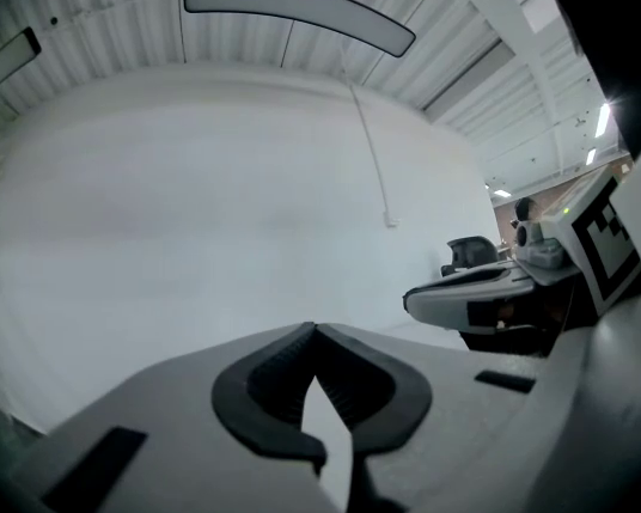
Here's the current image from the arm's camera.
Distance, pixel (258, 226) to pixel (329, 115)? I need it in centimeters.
About 94.5 cm, straight-line.

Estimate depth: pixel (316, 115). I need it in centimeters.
Maybe 100.8 cm.

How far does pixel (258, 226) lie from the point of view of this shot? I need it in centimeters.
The depth is 82.3 cm.

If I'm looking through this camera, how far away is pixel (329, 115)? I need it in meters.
Around 1.042 m.

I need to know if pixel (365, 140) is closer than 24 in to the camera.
Nope.

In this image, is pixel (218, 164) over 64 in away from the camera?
Nope.

